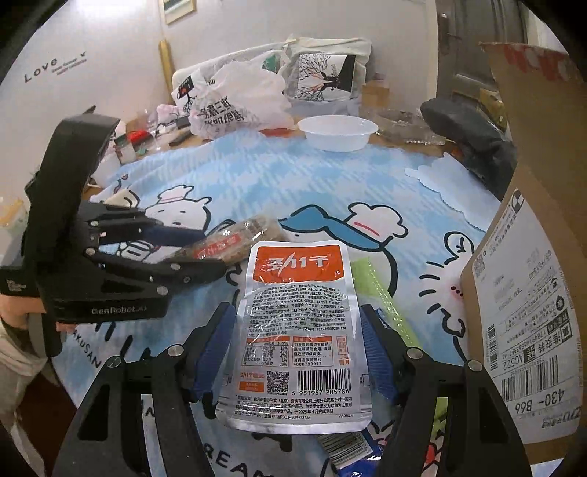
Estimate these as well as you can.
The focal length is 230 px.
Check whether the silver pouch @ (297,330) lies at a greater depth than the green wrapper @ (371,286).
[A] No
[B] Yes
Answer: [A]
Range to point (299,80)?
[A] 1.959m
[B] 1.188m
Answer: [B]
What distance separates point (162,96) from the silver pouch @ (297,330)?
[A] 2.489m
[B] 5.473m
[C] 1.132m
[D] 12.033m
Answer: [A]
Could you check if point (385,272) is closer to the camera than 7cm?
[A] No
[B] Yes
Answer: [A]
